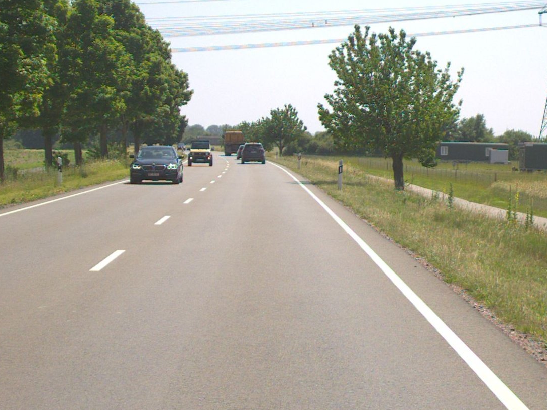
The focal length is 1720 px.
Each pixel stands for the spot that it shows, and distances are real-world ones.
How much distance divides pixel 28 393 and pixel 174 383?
1.02 metres

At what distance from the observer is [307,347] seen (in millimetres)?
12983

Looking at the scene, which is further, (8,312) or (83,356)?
(8,312)

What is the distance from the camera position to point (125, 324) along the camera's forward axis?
14568 mm

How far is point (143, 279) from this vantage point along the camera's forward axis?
1918cm

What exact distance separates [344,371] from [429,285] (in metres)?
7.16

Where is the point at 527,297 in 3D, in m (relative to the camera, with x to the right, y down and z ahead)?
(2.52, 0.92, 17.09)

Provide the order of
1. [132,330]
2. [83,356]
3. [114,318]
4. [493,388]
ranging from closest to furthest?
[493,388]
[83,356]
[132,330]
[114,318]

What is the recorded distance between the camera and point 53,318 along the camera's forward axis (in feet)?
49.6

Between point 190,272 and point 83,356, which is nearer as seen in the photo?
point 83,356

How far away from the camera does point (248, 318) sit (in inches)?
593

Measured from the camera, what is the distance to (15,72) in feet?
150

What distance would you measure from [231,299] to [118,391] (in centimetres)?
627

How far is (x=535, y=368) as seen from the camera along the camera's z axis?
38.8 feet

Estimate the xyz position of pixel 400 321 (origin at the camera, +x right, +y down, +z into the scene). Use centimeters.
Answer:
(110, 101, 1488)

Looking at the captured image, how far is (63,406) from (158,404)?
561mm

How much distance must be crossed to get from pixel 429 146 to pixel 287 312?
2122 inches

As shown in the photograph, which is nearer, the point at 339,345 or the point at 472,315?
the point at 339,345

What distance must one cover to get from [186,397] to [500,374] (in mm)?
2342

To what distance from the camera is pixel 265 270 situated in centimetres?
2085

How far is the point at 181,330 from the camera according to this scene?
14.2m

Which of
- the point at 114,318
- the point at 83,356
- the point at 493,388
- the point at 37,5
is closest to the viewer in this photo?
the point at 493,388

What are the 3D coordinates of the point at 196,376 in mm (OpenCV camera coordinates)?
(-508, 1120, 11373)
